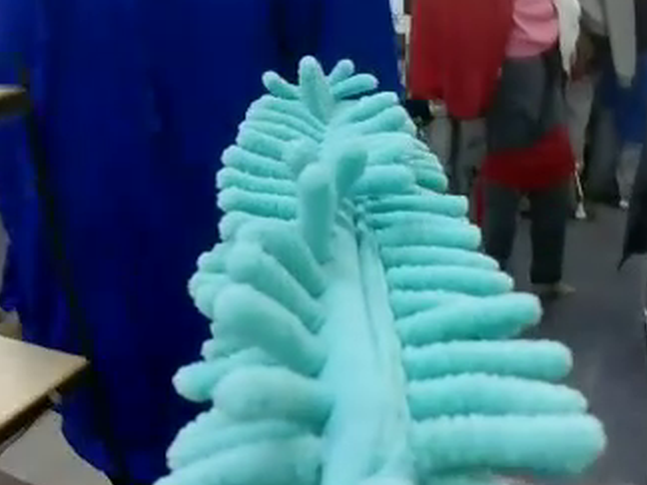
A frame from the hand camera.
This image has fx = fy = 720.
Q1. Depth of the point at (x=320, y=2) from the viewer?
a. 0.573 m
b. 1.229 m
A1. a.

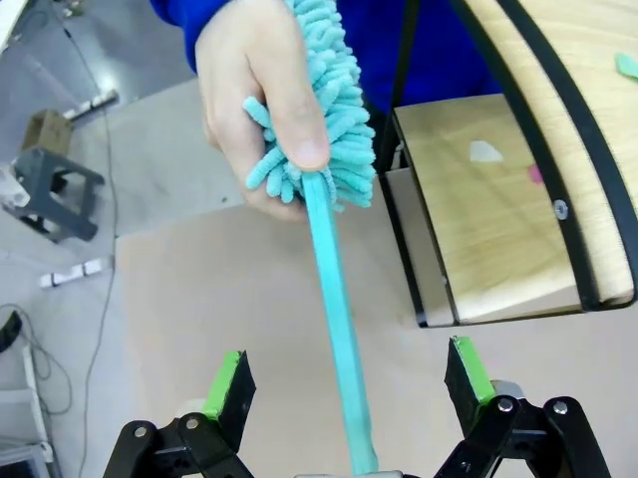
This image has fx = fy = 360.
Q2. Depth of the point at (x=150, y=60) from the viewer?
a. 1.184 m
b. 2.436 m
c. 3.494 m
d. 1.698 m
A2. d.

